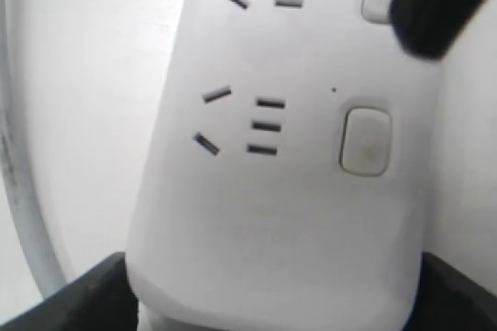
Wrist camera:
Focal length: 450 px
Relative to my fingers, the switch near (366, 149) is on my right.
